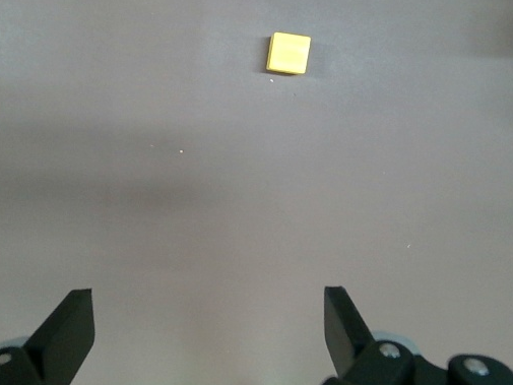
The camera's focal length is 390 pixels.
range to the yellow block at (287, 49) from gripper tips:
43 cm.
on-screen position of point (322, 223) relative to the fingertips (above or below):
Above.
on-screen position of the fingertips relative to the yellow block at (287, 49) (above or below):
Below.
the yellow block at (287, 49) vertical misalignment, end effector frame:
Up by 15 cm.
